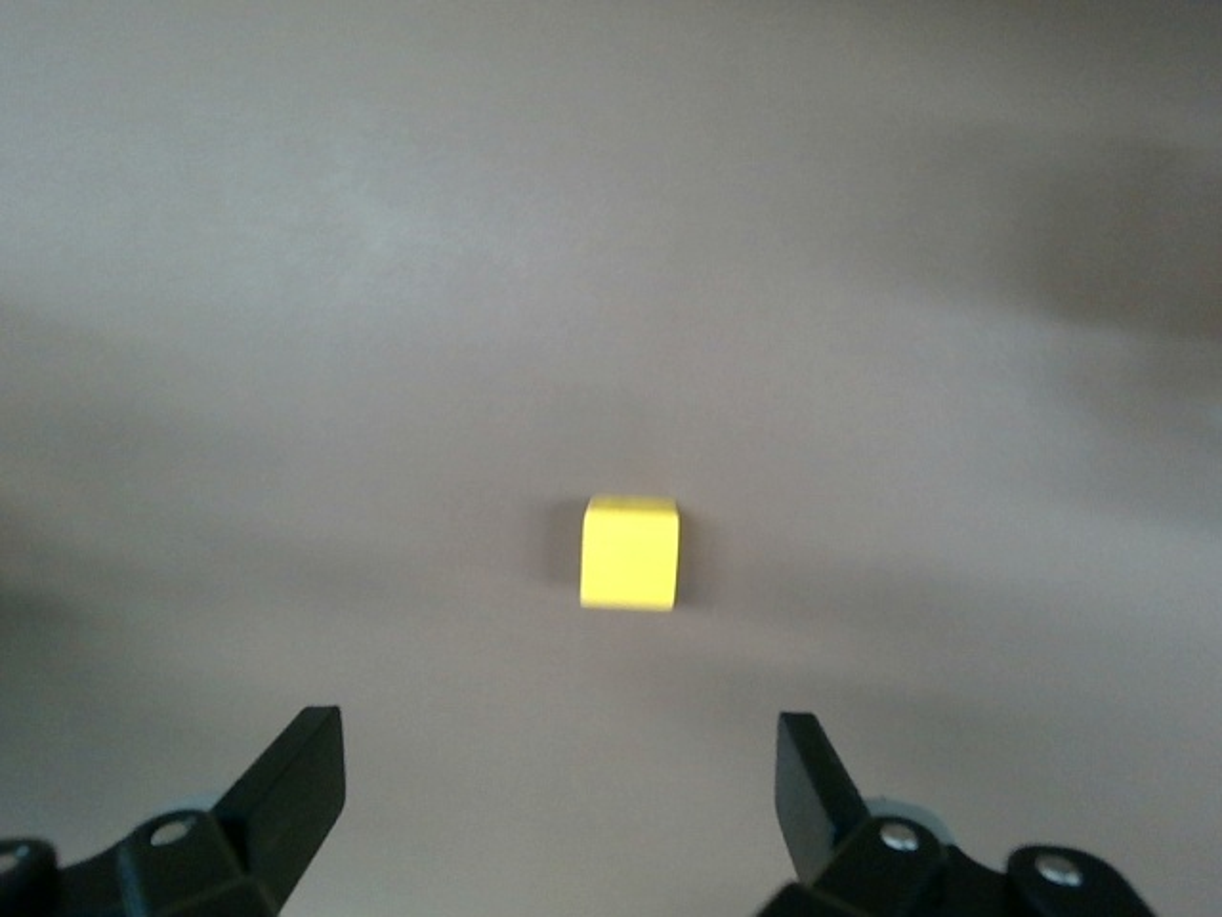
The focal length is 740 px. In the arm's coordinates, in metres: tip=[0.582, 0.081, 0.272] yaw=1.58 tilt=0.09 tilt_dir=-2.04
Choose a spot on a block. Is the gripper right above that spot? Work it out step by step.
Block: at (631, 553)
Spot straight below the gripper: (624, 542)
Offset right in the image ≈ 0.004 m
Offset up in the image ≈ -0.006 m
Image right, in the arm's axes = (cos(yaw), sin(yaw)) = (cos(1.58), sin(1.58)) = (-0.009, 1.000)
Image up, in the arm's axes = (-sin(yaw), cos(yaw)) = (-1.000, -0.009)
Move = offset right × image right + offset up × image up = 0.004 × (-0.009, 1.000) + (-0.006) × (-1.000, -0.009) = (0.006, 0.004) m
New position = tip + move = (0.582, 0.081) + (0.006, 0.004) = (0.588, 0.085) m
Length of the move = √(0.006² + 0.004²) = 0.007 m
Lined up (within 0.02 m)? 0.007 < 0.02, so yes
